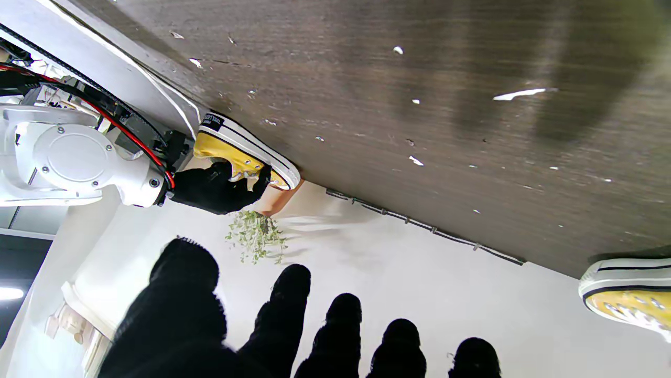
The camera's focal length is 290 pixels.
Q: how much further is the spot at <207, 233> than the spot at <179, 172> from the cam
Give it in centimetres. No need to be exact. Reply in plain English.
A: Depth difference is 24 cm.
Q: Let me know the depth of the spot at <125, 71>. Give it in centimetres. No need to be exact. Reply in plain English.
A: Maybe 40 cm.
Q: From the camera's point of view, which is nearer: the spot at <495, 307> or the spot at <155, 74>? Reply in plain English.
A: That would be the spot at <155, 74>.
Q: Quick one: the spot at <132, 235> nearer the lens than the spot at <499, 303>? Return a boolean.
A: false
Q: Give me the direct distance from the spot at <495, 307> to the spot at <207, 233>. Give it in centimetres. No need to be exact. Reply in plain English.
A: approx 59 cm
